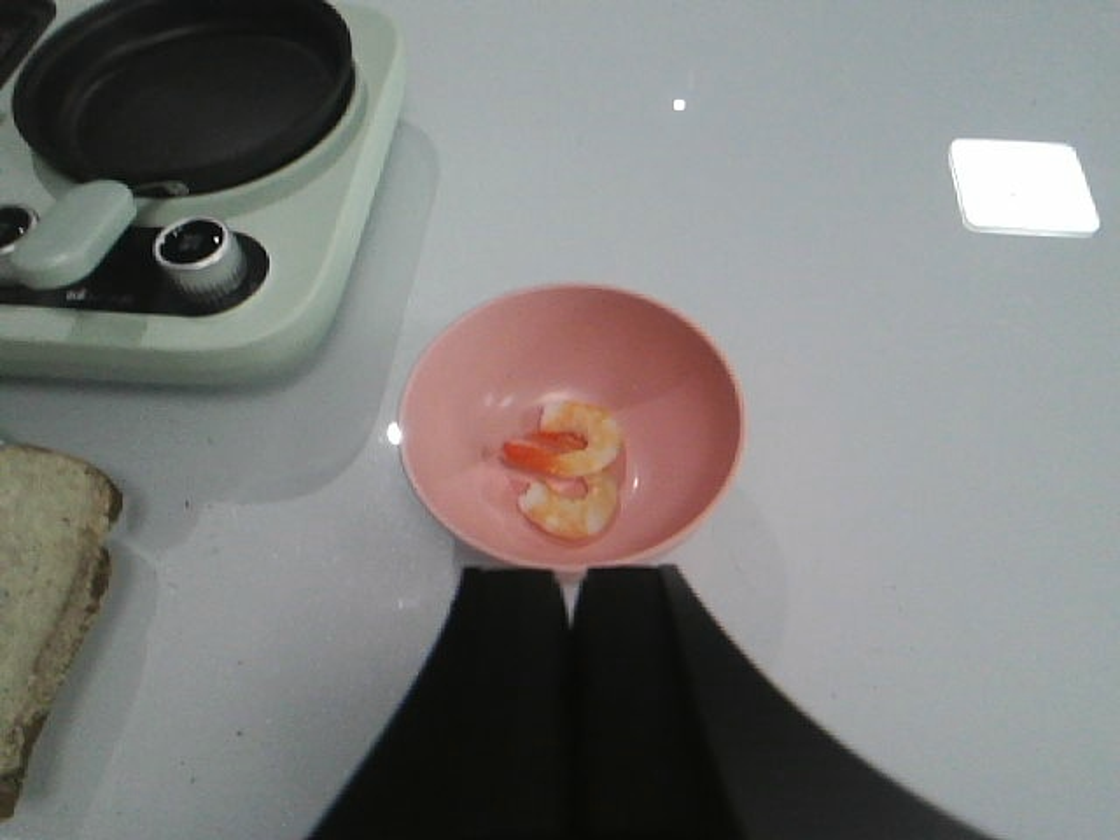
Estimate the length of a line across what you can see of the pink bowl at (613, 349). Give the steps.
Actual size ≈ 13.2 cm
Opposite edges: (401, 427), (744, 427)
Size in the image = 744 - 401 = 343 px
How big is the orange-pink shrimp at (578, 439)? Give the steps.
Actual size ≈ 4.3 cm
Opposite edges: (522, 439), (620, 439)
Size in the image = 620 - 522 = 98 px
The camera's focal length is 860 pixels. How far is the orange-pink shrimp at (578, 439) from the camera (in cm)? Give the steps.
Distance from the camera = focal length · actual size / size in the image = 860 · 4.3 / 98 = 37.7 cm
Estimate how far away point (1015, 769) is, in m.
0.311
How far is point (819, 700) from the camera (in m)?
0.326
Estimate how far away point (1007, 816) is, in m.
0.302
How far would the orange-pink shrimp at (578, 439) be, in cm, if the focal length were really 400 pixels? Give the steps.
Distance from the camera = focal length · actual size / size in the image = 400 · 4.3 / 98 = 17.6 cm
